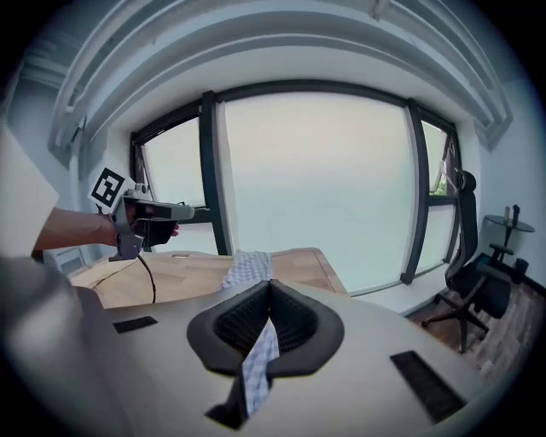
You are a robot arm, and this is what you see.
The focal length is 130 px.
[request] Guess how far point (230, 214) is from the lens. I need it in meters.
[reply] 0.937 meters
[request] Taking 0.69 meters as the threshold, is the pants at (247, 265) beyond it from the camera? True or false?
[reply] false
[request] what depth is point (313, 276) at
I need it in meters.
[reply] 0.373 meters
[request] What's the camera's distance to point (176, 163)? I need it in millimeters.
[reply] 931 millimeters
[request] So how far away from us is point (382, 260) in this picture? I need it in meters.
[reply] 0.907 meters
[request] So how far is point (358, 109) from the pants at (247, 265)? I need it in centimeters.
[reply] 129.6 centimeters
